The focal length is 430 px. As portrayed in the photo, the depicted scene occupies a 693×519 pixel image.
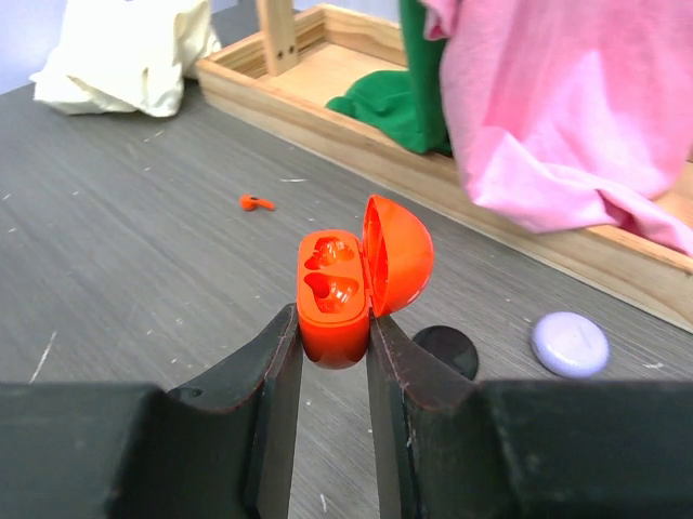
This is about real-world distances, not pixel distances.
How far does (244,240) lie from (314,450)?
0.193 metres

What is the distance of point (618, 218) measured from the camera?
1.054 ft

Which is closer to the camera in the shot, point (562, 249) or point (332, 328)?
point (332, 328)

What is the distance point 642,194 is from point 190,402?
0.424 meters

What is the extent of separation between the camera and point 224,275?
356 millimetres

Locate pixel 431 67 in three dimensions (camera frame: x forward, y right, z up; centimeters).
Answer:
(30.2, 6.5, 14.1)

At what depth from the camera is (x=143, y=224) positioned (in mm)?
397

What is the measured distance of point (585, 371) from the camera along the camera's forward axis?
11.04 inches

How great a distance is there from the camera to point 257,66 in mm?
549

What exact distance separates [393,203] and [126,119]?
503 mm

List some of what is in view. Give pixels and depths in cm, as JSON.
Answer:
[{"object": "orange charging case", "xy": [338, 290], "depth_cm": 12.7}, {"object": "black disc", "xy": [446, 348], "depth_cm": 28.8}, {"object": "lilac disc", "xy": [570, 344], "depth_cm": 28.8}]

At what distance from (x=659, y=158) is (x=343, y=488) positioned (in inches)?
14.88

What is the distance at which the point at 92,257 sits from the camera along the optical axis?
37.1 centimetres

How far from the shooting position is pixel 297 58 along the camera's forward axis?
578 millimetres

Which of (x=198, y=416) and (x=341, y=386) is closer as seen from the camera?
(x=198, y=416)

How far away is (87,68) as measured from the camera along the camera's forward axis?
453 mm

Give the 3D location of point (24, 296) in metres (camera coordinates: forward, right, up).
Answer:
(0.345, -0.259, -0.027)

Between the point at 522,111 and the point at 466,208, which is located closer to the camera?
the point at 522,111
